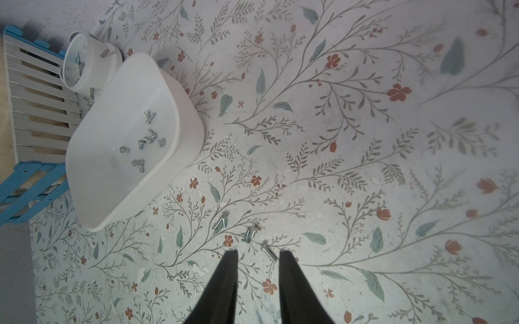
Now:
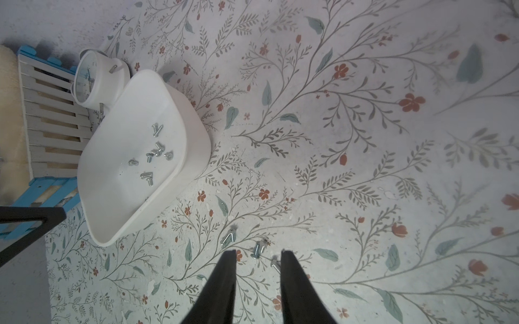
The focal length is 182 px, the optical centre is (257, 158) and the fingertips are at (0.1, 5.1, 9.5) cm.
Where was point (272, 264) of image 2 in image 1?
[262, 248]
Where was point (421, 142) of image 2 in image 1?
[406, 130]
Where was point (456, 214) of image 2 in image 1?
[435, 198]
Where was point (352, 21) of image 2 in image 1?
[345, 13]
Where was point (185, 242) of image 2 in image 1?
[176, 229]
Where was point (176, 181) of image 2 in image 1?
[169, 168]
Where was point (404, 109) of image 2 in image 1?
[391, 99]
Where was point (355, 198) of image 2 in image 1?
[343, 183]
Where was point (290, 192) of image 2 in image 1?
[282, 179]
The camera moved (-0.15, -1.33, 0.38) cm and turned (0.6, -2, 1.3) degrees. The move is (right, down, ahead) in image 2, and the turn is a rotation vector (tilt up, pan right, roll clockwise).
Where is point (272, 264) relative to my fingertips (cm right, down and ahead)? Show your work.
In image 1: (262, 248)
Lens distortion: small, but non-square pixels can throw off triangulation
Depth: about 21.9 cm
Right of the camera: about 1.9 cm
Down from the camera: about 12.0 cm
From the fingertips = (right, down, depth) - fingertips = (1.9, 12.0, 21.9) - (0.1, 5.1, 9.5) = (1.8, 6.9, 12.4) cm
Would closing now pinch that exact spot? no
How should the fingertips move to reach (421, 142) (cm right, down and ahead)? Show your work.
In image 1: (406, 130)
Lens distortion: small
Corrected for the turn = (406, 130) rotated by (-0.6, 2, -1.3) degrees = (416, 128)
Disparity in y = 128 - 142 = -14 px
Pixels from centre = 128 - 158 = -30 px
Depth = (focal length * move down - pixels from centre * move ahead) / disparity = (182 * (-1.33) - (-30) * 0.38) / (-14) = (-242.06 - (-11.4)) / (-14) = -230.66 / (-14) = 16.5 cm
Right of the camera: about 15.0 cm
Down from the camera: about -1.3 cm
From the fingertips = (right, down, depth) - fingertips = (15.0, -1.3, 16.5) - (0.1, 5.1, 9.5) = (14.9, -6.4, 7.0) cm
Would closing now pinch that exact spot? no
